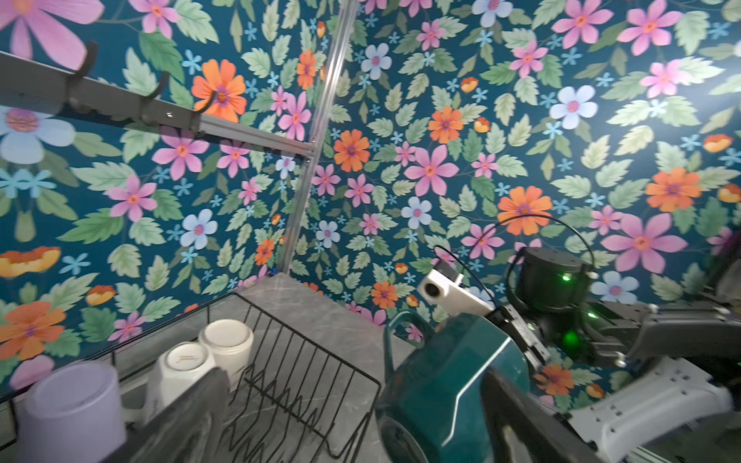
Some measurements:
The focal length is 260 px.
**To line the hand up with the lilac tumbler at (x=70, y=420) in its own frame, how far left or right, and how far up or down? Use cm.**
The alignment correction needed for the lilac tumbler at (x=70, y=420) in the gripper's frame is 25.5 cm left and 15.4 cm down.

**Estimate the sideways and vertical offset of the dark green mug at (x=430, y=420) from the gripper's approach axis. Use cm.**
The gripper should go 4.4 cm right and 7.8 cm down.

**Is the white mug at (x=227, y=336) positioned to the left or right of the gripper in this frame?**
I'd say left.

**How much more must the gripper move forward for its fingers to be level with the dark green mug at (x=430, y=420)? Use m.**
Around 0.030 m forward.

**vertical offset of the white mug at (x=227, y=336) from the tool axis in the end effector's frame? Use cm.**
The up/down offset of the white mug at (x=227, y=336) from the tool axis, in gripper coordinates, is 25.8 cm down.

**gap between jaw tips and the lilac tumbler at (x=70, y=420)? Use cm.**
Distance is 30.6 cm.

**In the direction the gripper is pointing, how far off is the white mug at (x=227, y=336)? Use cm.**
That'd be 25.7 cm.

